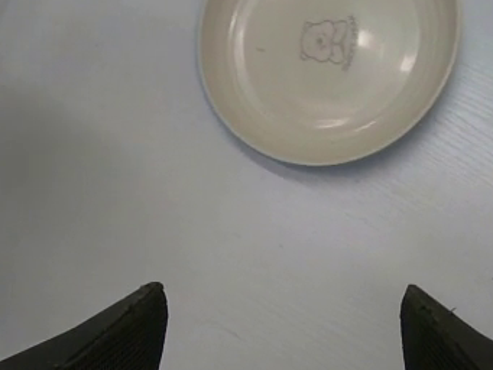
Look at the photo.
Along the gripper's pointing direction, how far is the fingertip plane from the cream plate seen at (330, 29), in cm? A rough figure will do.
33 centimetres along the approach axis.

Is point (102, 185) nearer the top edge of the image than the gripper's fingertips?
Yes.

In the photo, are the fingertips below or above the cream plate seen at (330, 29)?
In the photo, the fingertips are below the cream plate seen at (330, 29).

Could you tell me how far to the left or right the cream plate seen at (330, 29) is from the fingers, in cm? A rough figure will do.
From here, 2 centimetres right.

